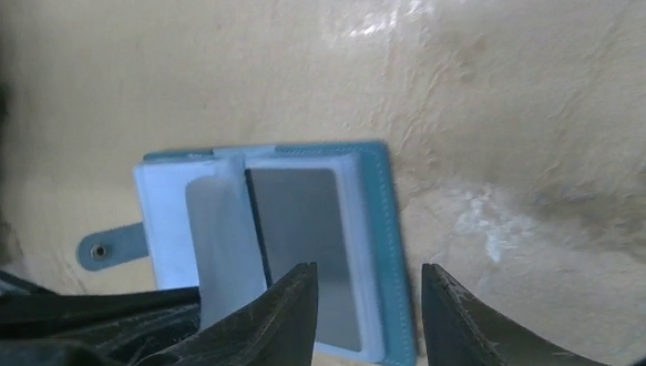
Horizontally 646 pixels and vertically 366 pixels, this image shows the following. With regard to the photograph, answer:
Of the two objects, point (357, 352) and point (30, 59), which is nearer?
point (357, 352)

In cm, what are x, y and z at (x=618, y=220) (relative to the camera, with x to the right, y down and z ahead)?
(9.2, 1.1, 14.0)

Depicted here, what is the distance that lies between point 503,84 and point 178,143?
18.5 cm

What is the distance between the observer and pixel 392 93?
7.00 inches

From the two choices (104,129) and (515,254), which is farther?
(104,129)

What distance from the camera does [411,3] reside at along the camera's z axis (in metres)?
0.162

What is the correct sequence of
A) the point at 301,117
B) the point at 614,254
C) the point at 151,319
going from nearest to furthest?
1. the point at 614,254
2. the point at 151,319
3. the point at 301,117

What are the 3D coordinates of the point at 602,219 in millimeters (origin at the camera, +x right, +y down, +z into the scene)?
(89, 11, 144)

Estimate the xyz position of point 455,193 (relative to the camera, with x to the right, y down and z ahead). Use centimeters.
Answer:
(4.9, 0.4, 17.5)

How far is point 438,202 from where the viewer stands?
0.592ft

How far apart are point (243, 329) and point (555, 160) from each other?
11.1 centimetres

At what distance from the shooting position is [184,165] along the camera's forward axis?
25.1 centimetres

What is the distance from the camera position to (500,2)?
0.470 ft

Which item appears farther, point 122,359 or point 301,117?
point 301,117

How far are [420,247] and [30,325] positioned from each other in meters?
0.139

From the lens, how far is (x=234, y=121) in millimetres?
239

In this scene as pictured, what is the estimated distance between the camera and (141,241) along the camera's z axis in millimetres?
280

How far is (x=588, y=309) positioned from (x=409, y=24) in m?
0.116

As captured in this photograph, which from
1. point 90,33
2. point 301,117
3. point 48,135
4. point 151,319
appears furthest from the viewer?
point 48,135

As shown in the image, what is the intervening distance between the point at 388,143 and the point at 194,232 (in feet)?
0.329

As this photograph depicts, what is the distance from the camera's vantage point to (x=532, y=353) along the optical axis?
0.074 meters

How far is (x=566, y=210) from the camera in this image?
0.150m

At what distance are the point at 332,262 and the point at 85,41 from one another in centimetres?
20.6
